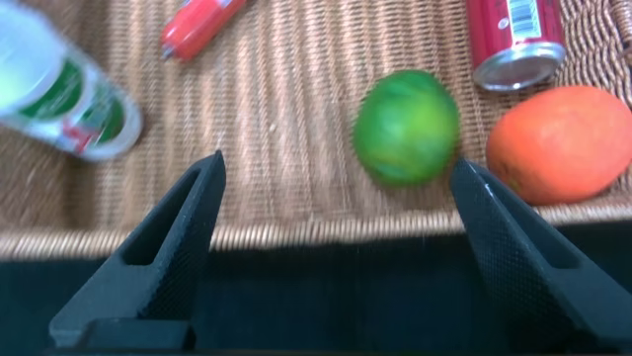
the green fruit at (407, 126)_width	7 centimetres
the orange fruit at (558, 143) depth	18 centimetres
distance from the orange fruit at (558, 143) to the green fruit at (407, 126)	8 centimetres
